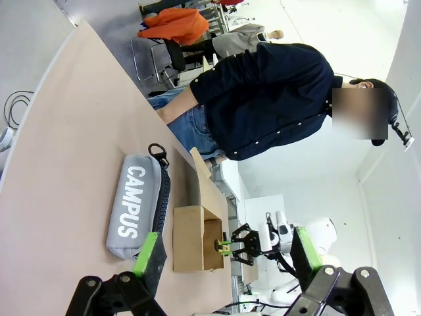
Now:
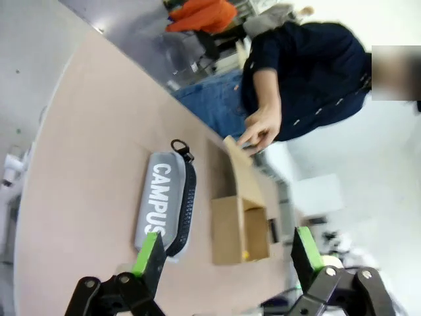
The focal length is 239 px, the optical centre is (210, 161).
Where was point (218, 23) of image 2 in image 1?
[189, 35]
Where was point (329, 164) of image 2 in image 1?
[276, 185]
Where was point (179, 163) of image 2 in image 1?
[155, 167]
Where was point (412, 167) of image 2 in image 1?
[359, 194]
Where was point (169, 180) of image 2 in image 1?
[143, 183]
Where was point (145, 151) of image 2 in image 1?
[120, 153]
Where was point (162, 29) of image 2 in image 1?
[134, 34]
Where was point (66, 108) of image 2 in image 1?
[54, 96]
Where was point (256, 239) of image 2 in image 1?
[211, 250]
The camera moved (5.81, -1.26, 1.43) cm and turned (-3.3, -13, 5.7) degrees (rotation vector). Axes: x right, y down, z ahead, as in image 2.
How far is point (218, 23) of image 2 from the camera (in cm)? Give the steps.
In image 1: (189, 35)
Lens distortion: too large to triangulate
Estimated depth: about 187.3 cm
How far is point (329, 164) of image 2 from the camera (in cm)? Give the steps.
In image 1: (276, 185)
Lens distortion: too large to triangulate
Estimated depth: about 339.1 cm
